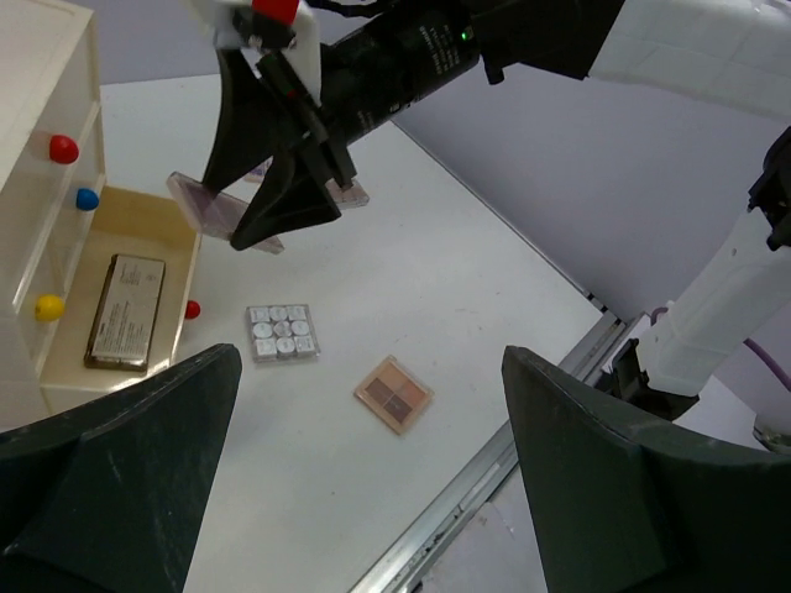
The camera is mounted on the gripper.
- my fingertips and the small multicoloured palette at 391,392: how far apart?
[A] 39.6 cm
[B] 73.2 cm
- A
